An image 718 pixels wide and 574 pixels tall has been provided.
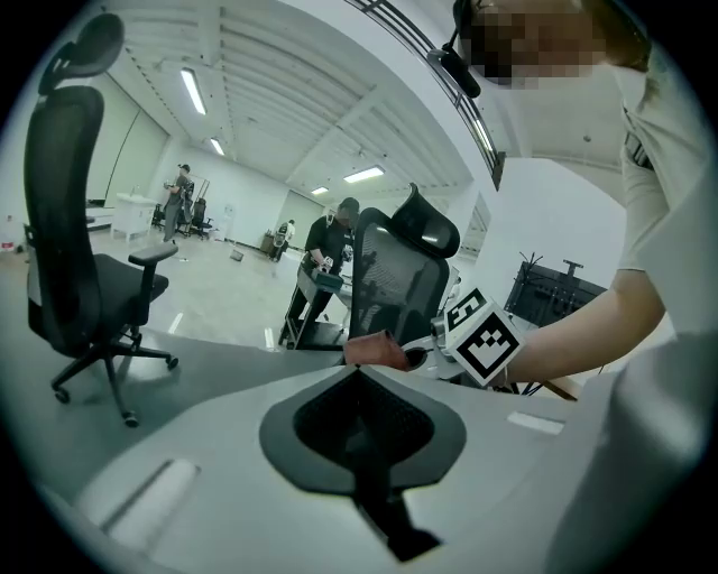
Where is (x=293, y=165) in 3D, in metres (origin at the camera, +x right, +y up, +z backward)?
(-1.706, 3.068, -3.765)

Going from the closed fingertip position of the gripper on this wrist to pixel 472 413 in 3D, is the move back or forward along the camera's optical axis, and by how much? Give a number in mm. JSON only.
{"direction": "back", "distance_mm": 63}

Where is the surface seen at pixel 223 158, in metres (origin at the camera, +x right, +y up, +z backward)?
(-4.090, 3.764, -3.631)

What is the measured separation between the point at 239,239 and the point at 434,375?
20.401ft

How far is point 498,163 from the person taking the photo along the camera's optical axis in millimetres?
2247

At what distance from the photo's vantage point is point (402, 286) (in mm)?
539

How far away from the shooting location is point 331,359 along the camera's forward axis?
1354 mm

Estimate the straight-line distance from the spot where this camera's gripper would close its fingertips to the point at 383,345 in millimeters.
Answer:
125

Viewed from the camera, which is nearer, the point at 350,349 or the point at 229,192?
the point at 350,349

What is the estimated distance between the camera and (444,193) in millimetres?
2531

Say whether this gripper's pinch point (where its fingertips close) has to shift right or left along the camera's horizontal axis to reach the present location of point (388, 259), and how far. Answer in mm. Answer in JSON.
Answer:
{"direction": "right", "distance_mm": 80}

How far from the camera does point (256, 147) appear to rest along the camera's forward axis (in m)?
3.092

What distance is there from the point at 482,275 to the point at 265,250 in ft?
18.595

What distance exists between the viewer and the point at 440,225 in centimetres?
58.9

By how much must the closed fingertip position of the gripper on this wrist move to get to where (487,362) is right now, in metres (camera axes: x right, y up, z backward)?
(0.118, -0.025, -0.023)

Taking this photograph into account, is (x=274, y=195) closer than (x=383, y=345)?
No

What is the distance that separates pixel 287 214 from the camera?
4924 millimetres

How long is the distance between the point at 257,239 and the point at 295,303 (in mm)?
4630

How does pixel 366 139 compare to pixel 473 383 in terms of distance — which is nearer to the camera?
pixel 473 383

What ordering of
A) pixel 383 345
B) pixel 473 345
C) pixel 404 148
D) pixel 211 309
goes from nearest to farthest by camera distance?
pixel 473 345 → pixel 383 345 → pixel 211 309 → pixel 404 148

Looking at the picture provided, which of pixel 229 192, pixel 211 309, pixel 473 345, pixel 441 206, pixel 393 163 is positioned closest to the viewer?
pixel 473 345

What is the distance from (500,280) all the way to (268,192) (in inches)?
246.16

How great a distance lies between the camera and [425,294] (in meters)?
0.625

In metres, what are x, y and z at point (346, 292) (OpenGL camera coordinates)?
(-0.107, -0.084, -1.446)

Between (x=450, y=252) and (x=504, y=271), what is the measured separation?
2238mm

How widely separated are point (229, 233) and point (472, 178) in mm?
6246

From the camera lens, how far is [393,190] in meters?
3.528
